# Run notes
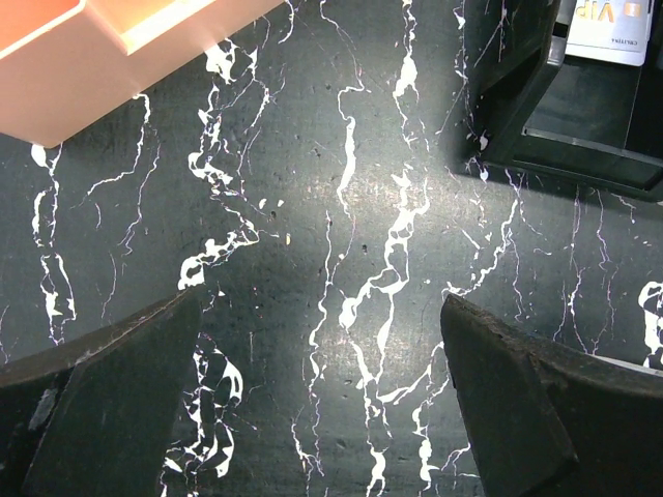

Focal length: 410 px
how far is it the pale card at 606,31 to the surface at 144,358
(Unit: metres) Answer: 0.335 m
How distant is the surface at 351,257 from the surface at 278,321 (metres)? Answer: 0.065 m
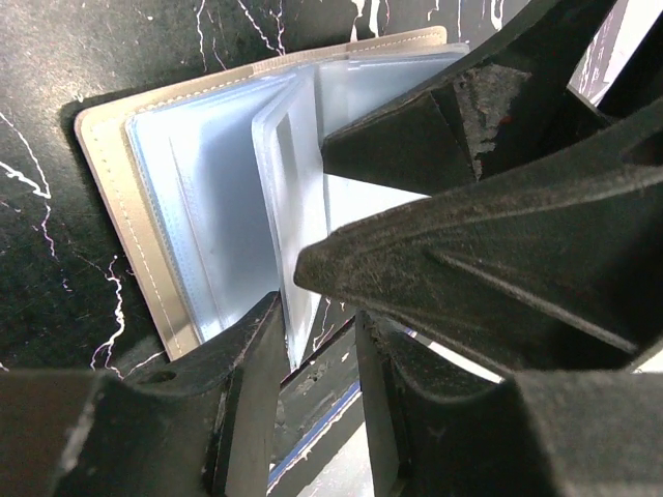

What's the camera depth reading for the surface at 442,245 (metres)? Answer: 0.094 m
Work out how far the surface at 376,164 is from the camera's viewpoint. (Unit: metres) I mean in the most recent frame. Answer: 0.158 m
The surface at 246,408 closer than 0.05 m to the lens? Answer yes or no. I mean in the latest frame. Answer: No
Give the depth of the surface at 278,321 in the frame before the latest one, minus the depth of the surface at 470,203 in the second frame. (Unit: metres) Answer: 0.183 m
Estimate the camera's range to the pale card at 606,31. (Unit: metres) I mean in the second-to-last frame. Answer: 0.267 m
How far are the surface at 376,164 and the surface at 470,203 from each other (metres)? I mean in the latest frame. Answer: 0.076 m
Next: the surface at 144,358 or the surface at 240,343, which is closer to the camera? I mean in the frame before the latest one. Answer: The surface at 144,358
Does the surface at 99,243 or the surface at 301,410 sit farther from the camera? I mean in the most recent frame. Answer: The surface at 301,410
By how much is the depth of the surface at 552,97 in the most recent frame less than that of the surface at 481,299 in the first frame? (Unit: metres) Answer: 0.141 m
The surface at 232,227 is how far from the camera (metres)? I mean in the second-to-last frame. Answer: 0.266 m
